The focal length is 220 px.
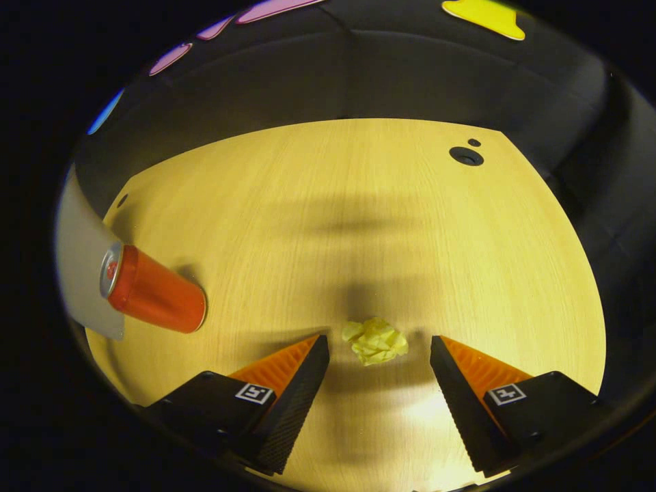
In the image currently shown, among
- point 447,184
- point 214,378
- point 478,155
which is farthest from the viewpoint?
point 478,155

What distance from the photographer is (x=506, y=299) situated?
142 mm

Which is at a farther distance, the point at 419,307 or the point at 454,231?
the point at 454,231

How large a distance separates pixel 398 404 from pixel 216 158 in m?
0.485

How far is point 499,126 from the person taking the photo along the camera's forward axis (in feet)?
0.954

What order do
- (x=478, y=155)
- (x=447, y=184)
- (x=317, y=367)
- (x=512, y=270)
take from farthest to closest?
(x=478, y=155), (x=447, y=184), (x=512, y=270), (x=317, y=367)

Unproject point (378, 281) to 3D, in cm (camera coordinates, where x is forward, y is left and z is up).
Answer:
(17.7, -4.2, -3.4)

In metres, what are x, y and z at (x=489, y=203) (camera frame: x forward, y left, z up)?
(0.202, -0.188, 0.061)

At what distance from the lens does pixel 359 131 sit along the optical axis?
0.317m

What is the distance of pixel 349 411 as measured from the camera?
0.401ft

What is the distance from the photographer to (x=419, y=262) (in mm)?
180

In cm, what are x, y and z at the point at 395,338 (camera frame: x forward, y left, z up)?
(14.0, -4.6, -7.7)

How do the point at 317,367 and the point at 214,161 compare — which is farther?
the point at 214,161

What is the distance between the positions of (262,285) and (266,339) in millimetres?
56

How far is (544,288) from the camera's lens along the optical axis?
0.443 feet

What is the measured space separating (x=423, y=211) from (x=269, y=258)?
166mm

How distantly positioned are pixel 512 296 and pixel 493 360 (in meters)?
0.100

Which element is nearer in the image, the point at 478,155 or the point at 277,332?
the point at 277,332

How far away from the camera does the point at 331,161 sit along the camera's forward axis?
27.8 centimetres

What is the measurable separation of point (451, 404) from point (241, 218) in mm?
275

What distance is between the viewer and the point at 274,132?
36.2 cm

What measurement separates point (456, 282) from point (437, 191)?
0.412ft

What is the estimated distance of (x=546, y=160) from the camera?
31.9cm
